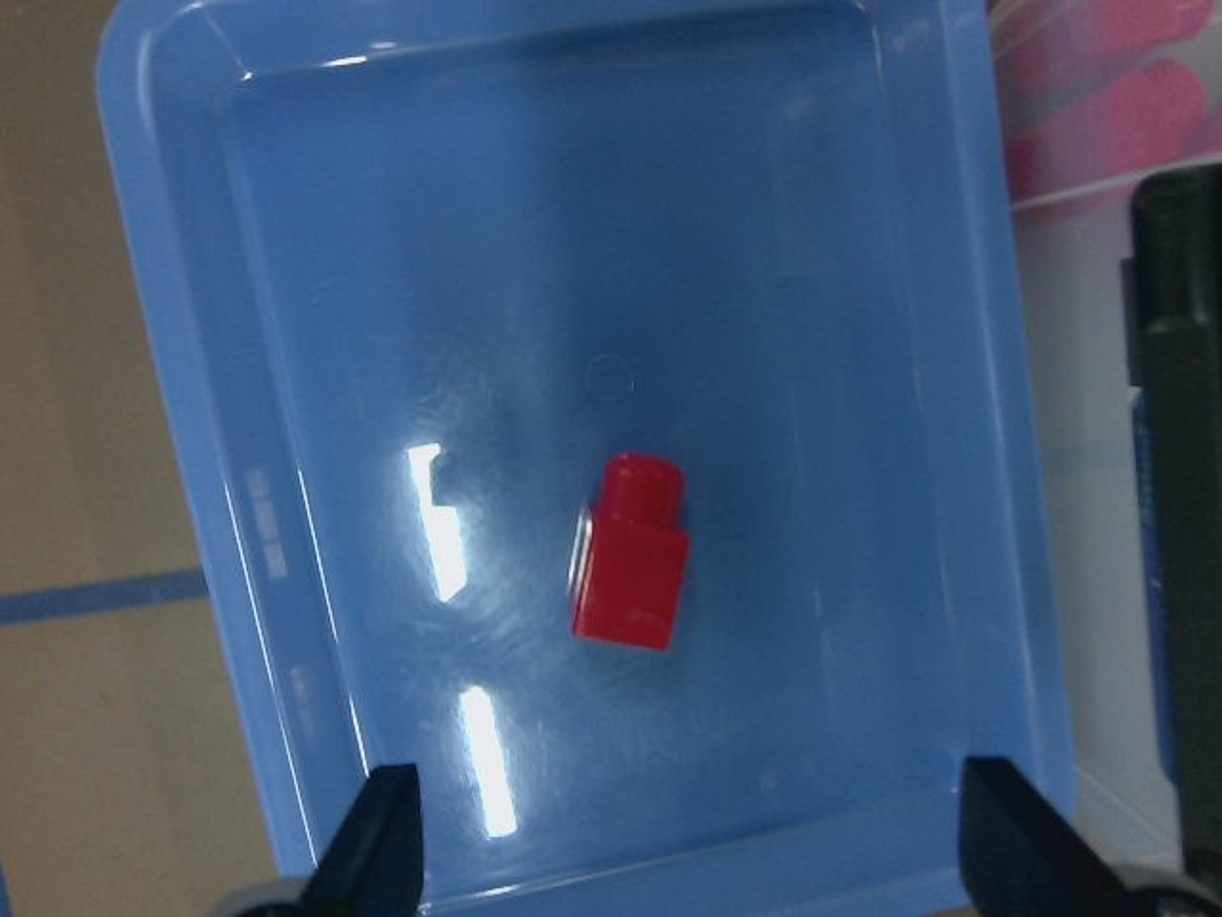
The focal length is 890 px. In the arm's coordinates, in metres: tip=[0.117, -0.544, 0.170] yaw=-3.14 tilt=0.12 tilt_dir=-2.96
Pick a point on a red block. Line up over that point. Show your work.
Red block: pixel (631, 577)
Where the gripper would land: (615, 613)
Offset right in the picture ≈ 0.005 m
Offset up in the picture ≈ 0.011 m
Picture right, in the arm's axes = (cos(yaw), sin(yaw)) = (cos(-3.14), sin(-3.14)) = (-1.000, -0.002)
Picture up, in the arm's axes = (-sin(yaw), cos(yaw)) = (0.002, -1.000)
Move = offset right × picture right + offset up × picture up = 0.005 × (-1.000, -0.002) + 0.011 × (0.002, -1.000) = (-0.005, -0.011) m
Goal = tip + move = (0.117, -0.544) + (-0.005, -0.011) = (0.112, -0.555) m
Length of the move = √((-0.005)² + (-0.011)²) = 0.012 m
Lined up to begin with (within 0.02 m)? 0.012 < 0.02, so yes
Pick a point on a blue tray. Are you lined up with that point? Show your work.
Blue tray: pixel (468, 249)
Where the gripper would land: (615, 613)
Offset right in the picture ≈ -0.043 m
Offset up in the picture ≈ 0.115 m
Picture right, in the arm's axes = (cos(yaw), sin(yaw)) = (cos(-3.14), sin(-3.14)) = (-1.000, -0.002)
Picture up, in the arm's axes = (-sin(yaw), cos(yaw)) = (0.002, -1.000)
Move = offset right × picture right + offset up × picture up = -0.043 × (-1.000, -0.002) + 0.115 × (0.002, -1.000) = (0.043, -0.115) m
Goal = tip + move = (0.117, -0.544) + (0.043, -0.115) = (0.160, -0.659) m
Length of the move = √(0.043² + (-0.115)²) = 0.123 m
Lined up (within 0.02 m)? 0.123 ≥ 0.02, so no
